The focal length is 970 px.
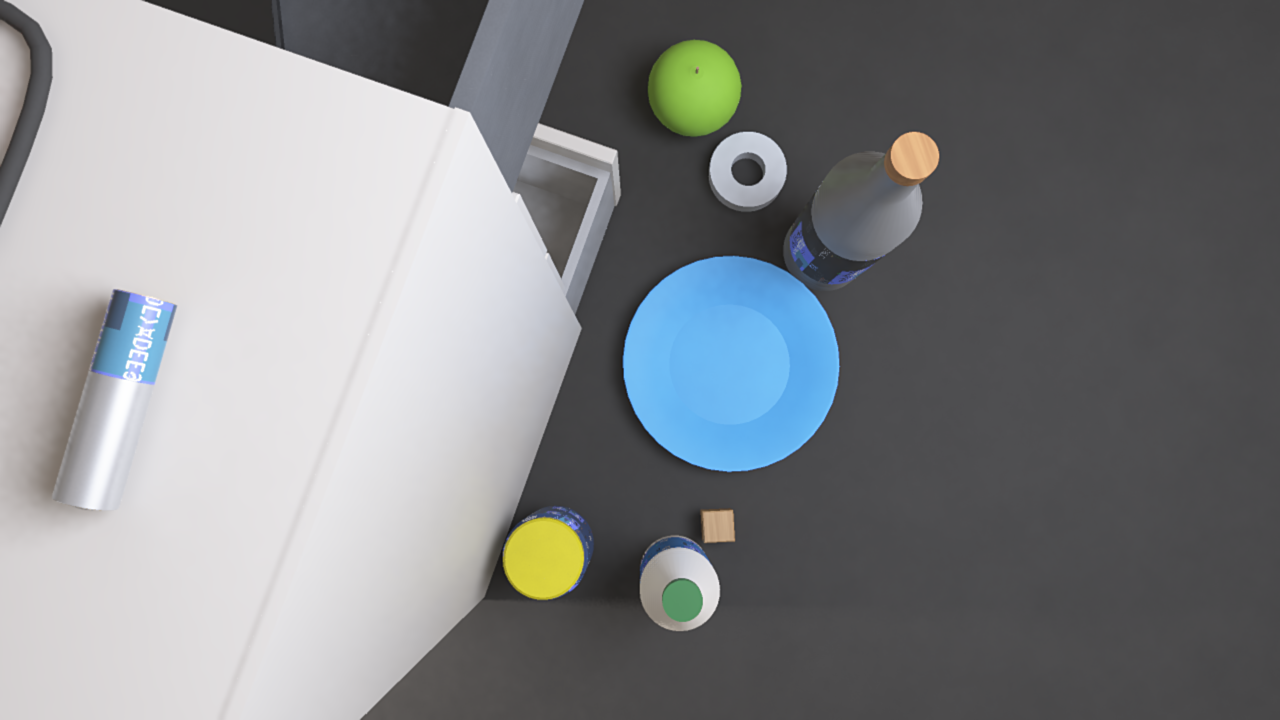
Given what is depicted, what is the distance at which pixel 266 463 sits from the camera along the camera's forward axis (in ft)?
0.991

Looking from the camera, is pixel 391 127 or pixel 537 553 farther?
pixel 537 553

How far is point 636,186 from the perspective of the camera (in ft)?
2.981

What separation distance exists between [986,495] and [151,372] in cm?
76.1

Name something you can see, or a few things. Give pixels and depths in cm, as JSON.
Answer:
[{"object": "cube", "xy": [717, 525], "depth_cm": 85.4}]

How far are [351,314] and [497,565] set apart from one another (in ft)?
1.995

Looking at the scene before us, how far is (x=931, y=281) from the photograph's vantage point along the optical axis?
0.900 meters

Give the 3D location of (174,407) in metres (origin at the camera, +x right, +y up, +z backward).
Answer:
(-0.146, -0.015, -0.303)

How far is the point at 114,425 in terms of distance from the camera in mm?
287

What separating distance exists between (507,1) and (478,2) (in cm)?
12.4

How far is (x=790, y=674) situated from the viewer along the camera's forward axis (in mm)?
870

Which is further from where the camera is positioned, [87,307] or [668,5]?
[668,5]

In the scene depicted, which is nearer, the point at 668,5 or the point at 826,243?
the point at 826,243

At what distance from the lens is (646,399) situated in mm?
875

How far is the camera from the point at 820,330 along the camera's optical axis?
0.879 metres

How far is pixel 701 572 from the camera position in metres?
0.744

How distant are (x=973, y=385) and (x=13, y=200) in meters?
0.777

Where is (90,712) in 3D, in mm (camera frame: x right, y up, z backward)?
(-168, -108, -296)
